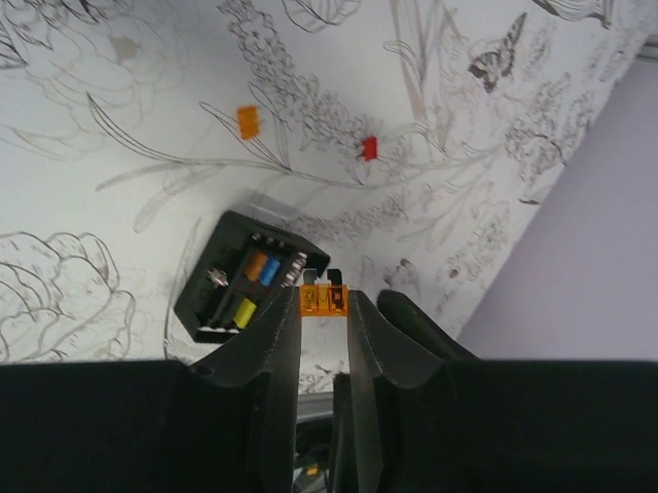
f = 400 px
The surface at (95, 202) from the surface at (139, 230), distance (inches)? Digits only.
1.2

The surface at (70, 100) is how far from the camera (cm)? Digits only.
18.5

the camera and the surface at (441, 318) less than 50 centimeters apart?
no

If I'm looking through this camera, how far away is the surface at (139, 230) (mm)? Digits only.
237

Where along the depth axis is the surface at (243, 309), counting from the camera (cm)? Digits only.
28.2

